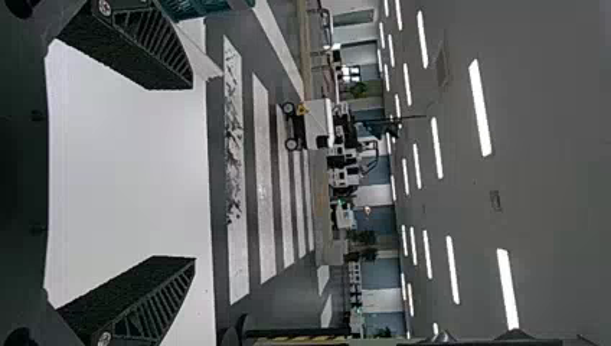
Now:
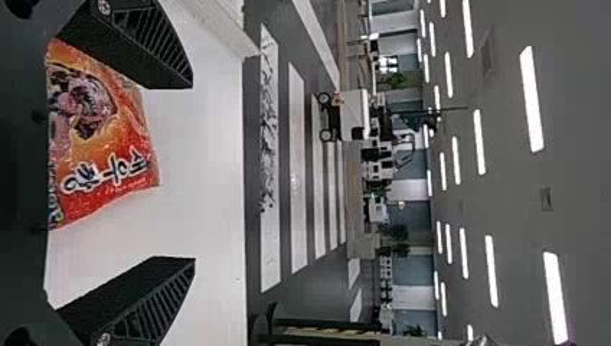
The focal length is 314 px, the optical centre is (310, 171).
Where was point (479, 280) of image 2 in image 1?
[441, 279]
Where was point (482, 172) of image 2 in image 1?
[440, 176]
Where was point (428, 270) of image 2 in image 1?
[395, 272]
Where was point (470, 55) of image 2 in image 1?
[426, 66]
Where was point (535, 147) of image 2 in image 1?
[485, 152]
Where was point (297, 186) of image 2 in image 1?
[264, 196]
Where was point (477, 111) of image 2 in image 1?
[434, 119]
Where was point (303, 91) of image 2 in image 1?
[267, 102]
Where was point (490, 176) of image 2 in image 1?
[447, 180]
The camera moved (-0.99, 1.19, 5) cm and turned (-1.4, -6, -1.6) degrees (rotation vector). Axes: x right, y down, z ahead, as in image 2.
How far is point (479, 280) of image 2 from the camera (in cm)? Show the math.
Match in image 1: (441, 279)
Lens distortion: small
With the camera's turn undone = (441, 279) rotated by (1.4, 6, 1.6) degrees = (477, 280)
Parallax in x = 477 - 479 = -2 px, too small to triangulate
Estimated depth ≈ 656.1 cm
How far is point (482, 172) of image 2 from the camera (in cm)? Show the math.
Match in image 1: (440, 176)
Lens distortion: small
With the camera's turn undone = (440, 176) rotated by (1.4, 6, 1.6) degrees = (480, 173)
Parallax in x = 480 - 482 = -2 px, too small to triangulate
Estimated depth ≈ 594.5 cm
